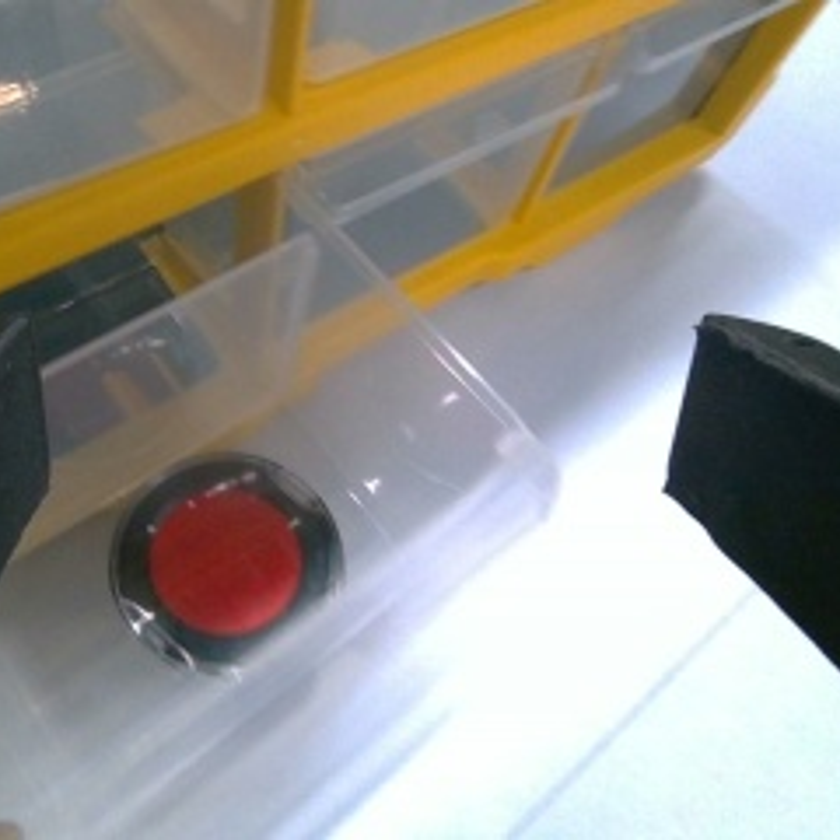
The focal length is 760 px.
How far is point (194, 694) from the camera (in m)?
0.215
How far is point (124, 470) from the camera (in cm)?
22.8
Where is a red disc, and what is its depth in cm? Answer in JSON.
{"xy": [225, 551], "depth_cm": 20.0}
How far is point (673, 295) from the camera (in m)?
0.320
